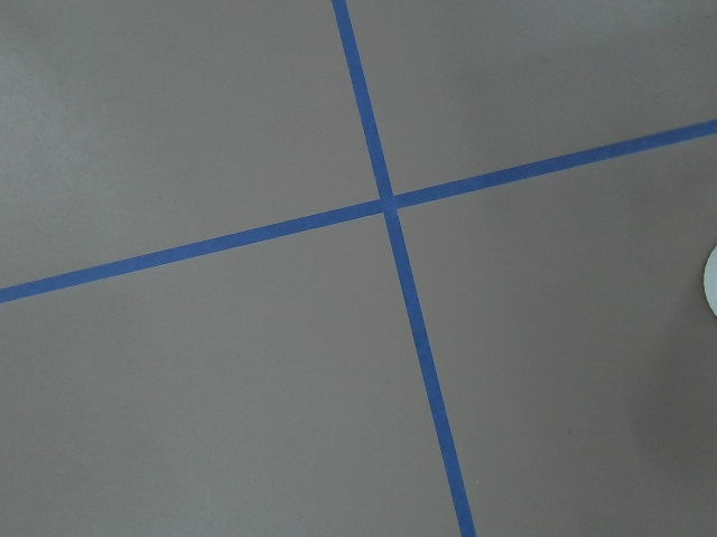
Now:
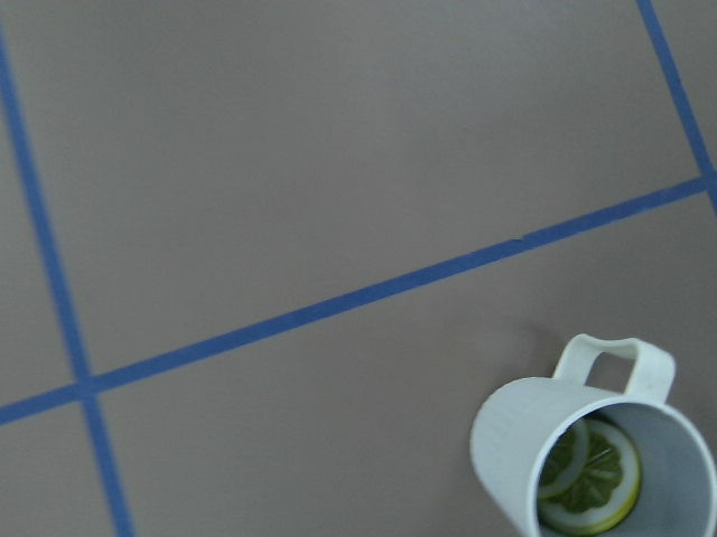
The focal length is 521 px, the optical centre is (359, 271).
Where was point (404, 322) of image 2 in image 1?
[646, 176]
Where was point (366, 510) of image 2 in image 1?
[603, 326]
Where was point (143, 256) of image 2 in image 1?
[434, 104]
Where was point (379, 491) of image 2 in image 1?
[614, 312]
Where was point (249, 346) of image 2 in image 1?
[514, 183]
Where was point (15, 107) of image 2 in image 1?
out of view
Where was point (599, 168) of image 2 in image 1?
out of view
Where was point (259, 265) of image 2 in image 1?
[527, 118]
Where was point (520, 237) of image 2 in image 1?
out of view
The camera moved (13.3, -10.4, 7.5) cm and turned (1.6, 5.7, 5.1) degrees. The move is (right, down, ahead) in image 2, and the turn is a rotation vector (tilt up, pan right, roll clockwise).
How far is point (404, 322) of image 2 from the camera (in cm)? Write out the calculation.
Same point in image 1: (646, 176)
Lens distortion: small
Corrected for the turn = (646, 176) rotated by (-1.6, -5.7, -5.1) degrees = (572, 173)
Shift in x = 572 - 404 = 168 px
Pixels from centre = 572 - 359 = 213 px
Depth = (focal length * move right - pixels from centre * move ahead) / shift = (521 * 13.3 - 213 * 7.5) / 168 = (6929.3 - 1597.5) / 168 = 5331.8 / 168 = 31.7 cm
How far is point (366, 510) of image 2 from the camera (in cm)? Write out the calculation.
Same point in image 1: (603, 326)
Lens distortion: small
Corrected for the turn = (603, 326) rotated by (-1.6, -5.7, -5.1) degrees = (547, 319)
Shift in y = 319 - 510 = -191 px
Pixels from centre = 319 - 271 = 48 px
Depth = (focal length * move down - pixels from centre * move ahead) / shift = (521 * (-10.4) - 48 * 7.5) / (-191) = (-5418.4 - 360) / (-191) = -5778.4 / (-191) = 30.3 cm
